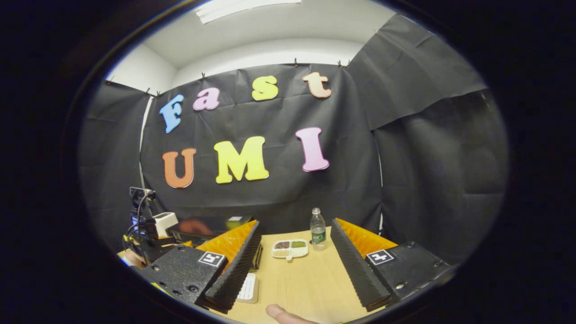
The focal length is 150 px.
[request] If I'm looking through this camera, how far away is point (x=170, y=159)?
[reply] 30.2 inches
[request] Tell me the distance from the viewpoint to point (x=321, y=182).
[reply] 34.1 inches
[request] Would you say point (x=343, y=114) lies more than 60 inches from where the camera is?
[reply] no
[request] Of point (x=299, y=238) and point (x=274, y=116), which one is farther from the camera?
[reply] point (x=274, y=116)
